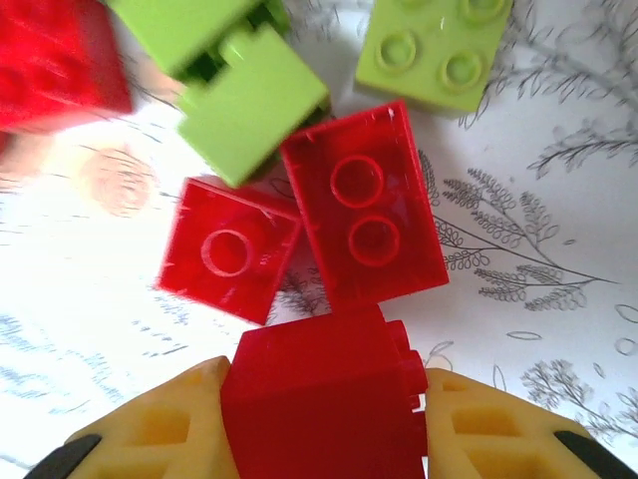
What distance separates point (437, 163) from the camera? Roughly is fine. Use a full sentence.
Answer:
Relative to the camera, point (437, 163) sits at a depth of 117 mm.
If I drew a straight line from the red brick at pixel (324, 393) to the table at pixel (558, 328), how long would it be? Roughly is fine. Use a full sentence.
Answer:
Measured point to point, the red brick at pixel (324, 393) and the table at pixel (558, 328) are 93 mm apart.
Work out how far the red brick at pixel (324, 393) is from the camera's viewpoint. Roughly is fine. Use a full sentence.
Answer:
The depth of the red brick at pixel (324, 393) is 73 mm.
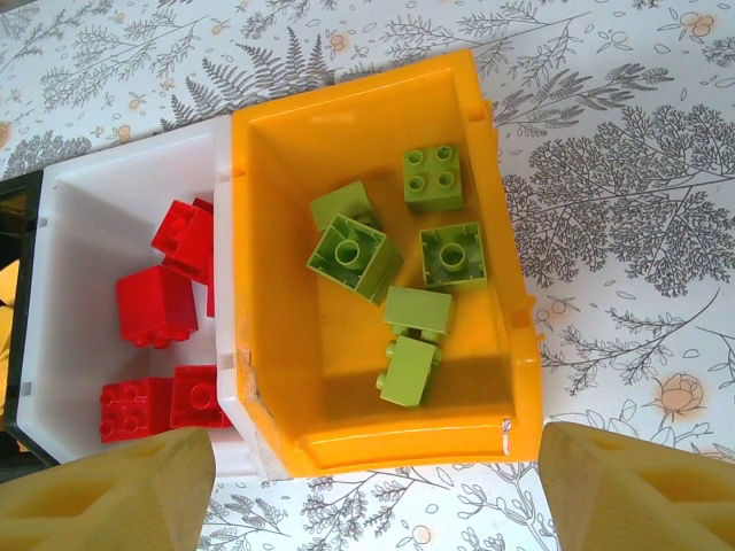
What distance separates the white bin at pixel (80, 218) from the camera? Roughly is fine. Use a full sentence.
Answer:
Relative to the camera, the white bin at pixel (80, 218) sits at a depth of 258 mm.
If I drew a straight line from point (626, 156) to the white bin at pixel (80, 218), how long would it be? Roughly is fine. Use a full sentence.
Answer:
Measured point to point, point (626, 156) and the white bin at pixel (80, 218) are 312 mm apart.
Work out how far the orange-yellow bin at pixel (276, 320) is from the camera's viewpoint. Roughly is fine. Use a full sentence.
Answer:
The depth of the orange-yellow bin at pixel (276, 320) is 211 mm.
